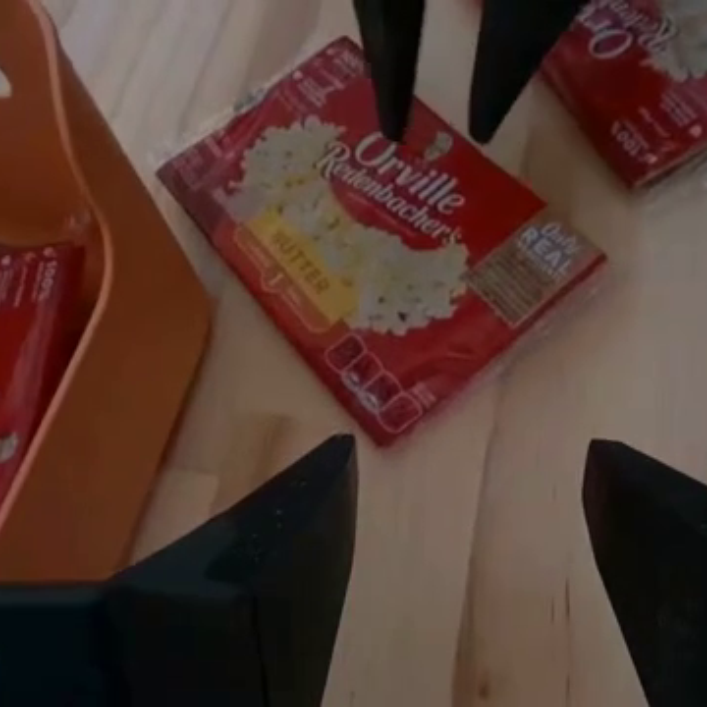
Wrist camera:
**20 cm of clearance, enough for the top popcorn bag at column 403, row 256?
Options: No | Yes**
Yes

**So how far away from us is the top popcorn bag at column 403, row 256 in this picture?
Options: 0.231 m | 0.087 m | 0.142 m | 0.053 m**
0.231 m

